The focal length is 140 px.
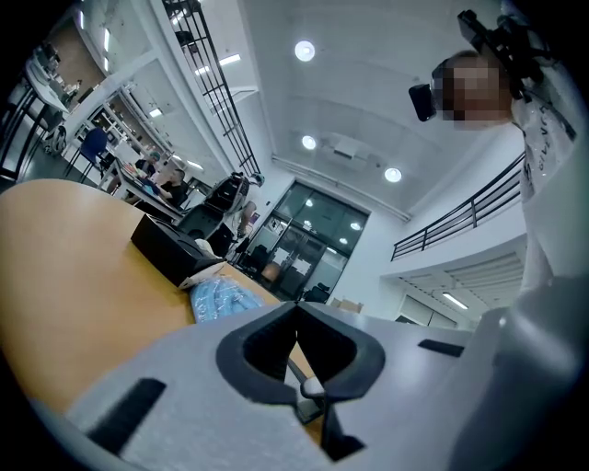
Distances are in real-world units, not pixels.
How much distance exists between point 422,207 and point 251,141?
5.991 meters

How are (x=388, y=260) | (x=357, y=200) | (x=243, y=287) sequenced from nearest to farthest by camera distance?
(x=243, y=287) < (x=388, y=260) < (x=357, y=200)

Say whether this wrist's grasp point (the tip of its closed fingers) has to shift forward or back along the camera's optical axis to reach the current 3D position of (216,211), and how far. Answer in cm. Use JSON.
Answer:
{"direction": "forward", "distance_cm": 87.2}

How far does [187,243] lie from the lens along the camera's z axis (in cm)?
33.2

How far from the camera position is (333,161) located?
4.294 meters

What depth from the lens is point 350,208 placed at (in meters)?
4.968

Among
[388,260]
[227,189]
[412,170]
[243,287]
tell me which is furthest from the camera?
[388,260]

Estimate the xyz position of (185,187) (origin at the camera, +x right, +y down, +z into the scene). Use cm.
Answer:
(-183.0, -78.7, 189.7)

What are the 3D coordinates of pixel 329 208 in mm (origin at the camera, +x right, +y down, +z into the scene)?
(1251, -969, 5037)

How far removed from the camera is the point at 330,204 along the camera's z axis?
5069 millimetres

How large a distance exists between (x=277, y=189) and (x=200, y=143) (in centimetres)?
303.7

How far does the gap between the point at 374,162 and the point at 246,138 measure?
3.923m

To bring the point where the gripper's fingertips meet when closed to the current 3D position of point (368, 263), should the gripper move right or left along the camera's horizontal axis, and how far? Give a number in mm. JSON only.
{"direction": "right", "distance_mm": 2385}

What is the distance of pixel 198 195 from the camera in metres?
4.746

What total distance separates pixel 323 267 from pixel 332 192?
2.695 metres

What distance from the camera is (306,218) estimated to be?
5005 mm

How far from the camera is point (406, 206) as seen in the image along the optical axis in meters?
4.015

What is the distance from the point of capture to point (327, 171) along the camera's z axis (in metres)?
4.778

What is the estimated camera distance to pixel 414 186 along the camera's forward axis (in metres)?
3.317

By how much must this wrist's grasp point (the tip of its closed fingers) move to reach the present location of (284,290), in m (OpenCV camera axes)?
(-0.353, 1.787, 4.256)

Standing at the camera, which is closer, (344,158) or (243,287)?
(243,287)

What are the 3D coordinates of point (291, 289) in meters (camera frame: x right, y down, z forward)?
(-0.134, 1.808, 4.372)

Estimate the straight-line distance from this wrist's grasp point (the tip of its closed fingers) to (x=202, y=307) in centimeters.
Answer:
20.9

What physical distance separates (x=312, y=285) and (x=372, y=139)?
4.721 m

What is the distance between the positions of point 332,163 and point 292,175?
5.483 feet

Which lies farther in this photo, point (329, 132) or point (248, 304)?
point (329, 132)

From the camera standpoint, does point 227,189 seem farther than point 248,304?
Yes
